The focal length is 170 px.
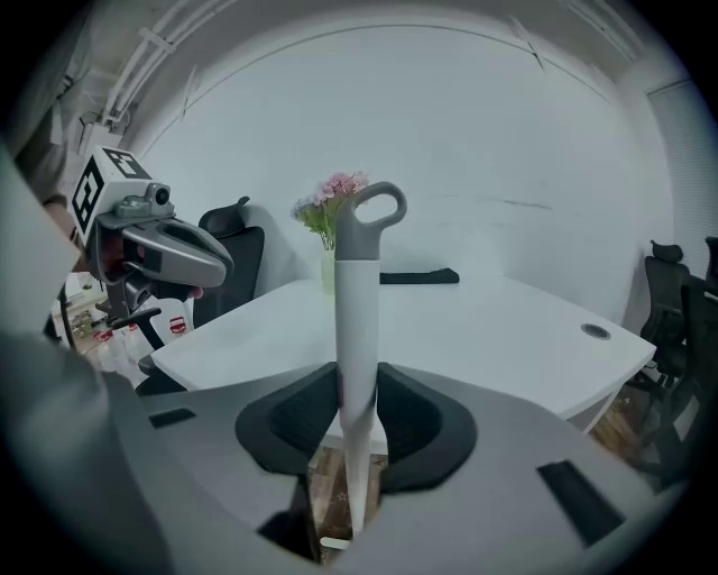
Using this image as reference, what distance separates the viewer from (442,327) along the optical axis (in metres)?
0.28

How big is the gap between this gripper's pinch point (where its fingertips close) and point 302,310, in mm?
316

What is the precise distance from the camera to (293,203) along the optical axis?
0.66 meters

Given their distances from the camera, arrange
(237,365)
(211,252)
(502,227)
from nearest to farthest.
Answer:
(211,252) → (237,365) → (502,227)

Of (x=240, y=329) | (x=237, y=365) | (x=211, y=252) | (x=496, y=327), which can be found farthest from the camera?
(x=240, y=329)

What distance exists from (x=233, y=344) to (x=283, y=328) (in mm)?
95

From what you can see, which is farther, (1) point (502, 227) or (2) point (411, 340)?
(1) point (502, 227)

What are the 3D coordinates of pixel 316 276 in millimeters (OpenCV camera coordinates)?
(-193, -31, 731)

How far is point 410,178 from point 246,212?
2.505ft

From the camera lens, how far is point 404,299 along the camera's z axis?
43.6 centimetres

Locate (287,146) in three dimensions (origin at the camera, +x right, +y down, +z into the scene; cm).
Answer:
(-32.5, -61.1, 59.9)

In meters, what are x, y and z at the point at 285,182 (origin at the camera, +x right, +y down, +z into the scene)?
(-0.330, -0.444, 0.644)

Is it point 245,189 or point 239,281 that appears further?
point 245,189

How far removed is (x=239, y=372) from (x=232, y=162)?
1022mm

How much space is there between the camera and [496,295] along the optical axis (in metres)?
0.40

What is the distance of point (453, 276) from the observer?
1.777 feet

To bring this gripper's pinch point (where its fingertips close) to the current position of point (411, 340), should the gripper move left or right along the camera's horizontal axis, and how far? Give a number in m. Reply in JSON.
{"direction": "right", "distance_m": 0.086}

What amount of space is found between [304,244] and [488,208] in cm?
77.6

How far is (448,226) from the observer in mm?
595

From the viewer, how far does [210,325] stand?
0.30 m

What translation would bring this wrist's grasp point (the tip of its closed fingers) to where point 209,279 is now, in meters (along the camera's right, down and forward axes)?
(-0.128, -0.057, 0.015)

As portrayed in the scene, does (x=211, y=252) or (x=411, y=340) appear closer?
(x=211, y=252)

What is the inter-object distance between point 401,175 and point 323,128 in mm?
394

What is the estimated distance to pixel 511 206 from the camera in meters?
0.53

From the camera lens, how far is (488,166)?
0.50 m

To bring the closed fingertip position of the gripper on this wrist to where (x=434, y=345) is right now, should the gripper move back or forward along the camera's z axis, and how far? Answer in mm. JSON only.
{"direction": "forward", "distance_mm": 130}

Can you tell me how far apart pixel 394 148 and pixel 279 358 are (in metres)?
0.75
